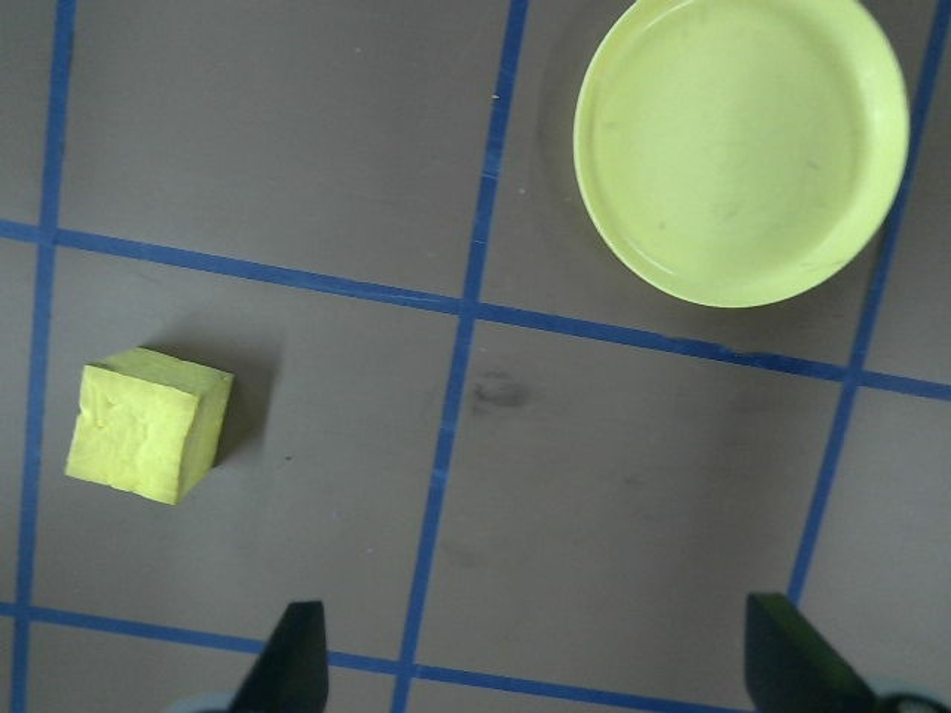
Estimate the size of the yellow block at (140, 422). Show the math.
Actual span ≈ 7.9 cm
Opposite edges: (80, 405), (218, 444)
Span in the image = √((218 − 80)² + (444 − 405)²) = 143 px
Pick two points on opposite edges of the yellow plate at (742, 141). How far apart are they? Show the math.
Actual span ≈ 18.4 cm
Opposite edges: (574, 154), (907, 154)
Span in the image = 907 − 574 = 333 px
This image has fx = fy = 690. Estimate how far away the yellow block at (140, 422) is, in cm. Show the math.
Distance = focal length × actual span ÷ span in the image = 690 × 7.9 ÷ 143 = 38.1 cm
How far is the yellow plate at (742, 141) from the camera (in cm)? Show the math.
Distance = focal length × actual span ÷ span in the image = 690 × 18.4 ÷ 333 = 38.1 cm
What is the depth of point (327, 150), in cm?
38.7
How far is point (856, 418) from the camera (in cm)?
42.2
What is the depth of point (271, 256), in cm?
39.6
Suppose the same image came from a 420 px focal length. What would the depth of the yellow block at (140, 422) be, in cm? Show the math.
Distance = focal length × actual span ÷ span in the image = 420 × 7.9 ÷ 143 = 23.2 cm
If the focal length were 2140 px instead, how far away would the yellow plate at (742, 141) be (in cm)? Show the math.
Distance = focal length × actual span ÷ span in the image = 2140 × 18.4 ÷ 333 = 118.2 cm
